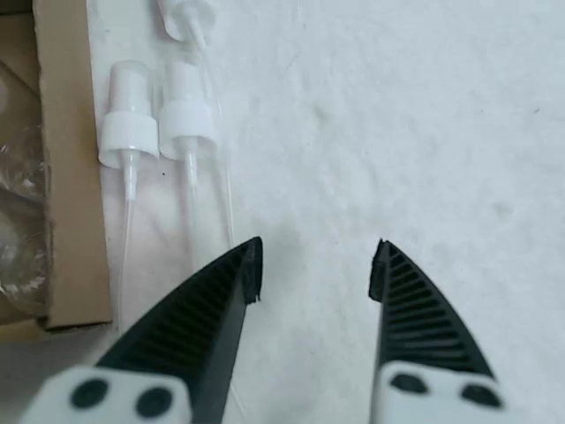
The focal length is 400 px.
Query: So is pixel column 244, row 177 further from the camera than 20 in, would you say? Answer yes or no.
Result: no
Query: Which one is closer to the lens, pixel column 139, row 235 or the box wall at column 66, row 177, in this image?
Result: the box wall at column 66, row 177
Query: how much farther is pixel column 148, row 220 compared to pixel column 194, row 336
Result: ~3.4 in
Query: Along the viewing direction, how far away is pixel column 287, row 185?
Result: ~7.2 in
Query: camera distance: pixel column 340, row 31 less than pixel column 142, row 140? Answer yes or no.
Result: no
